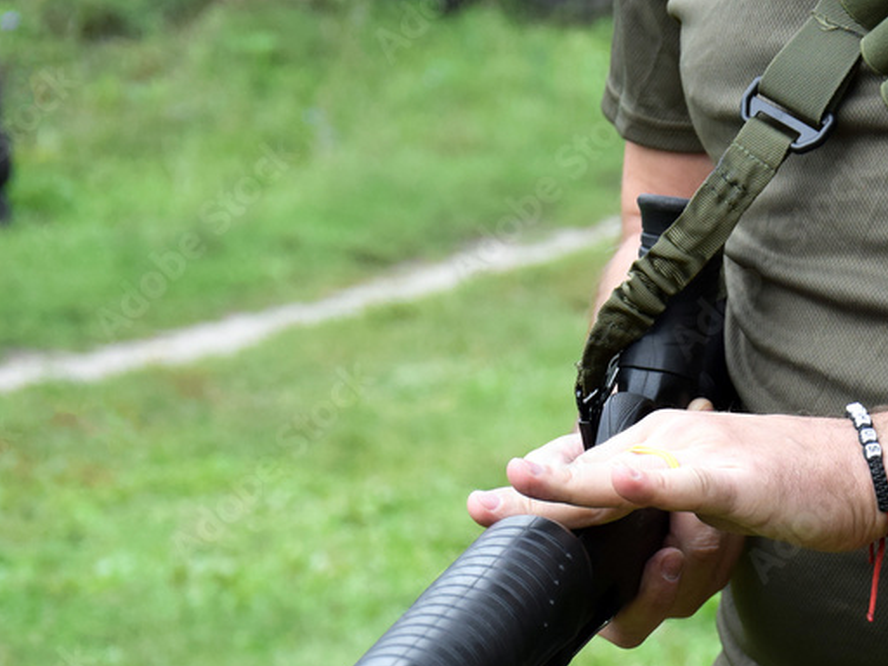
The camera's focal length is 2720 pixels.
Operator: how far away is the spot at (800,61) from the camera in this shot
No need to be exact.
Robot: 1.6 meters.
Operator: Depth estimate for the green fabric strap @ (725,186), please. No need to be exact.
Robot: 1.6 meters.
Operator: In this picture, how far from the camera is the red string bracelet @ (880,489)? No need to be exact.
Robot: 1.5 meters.
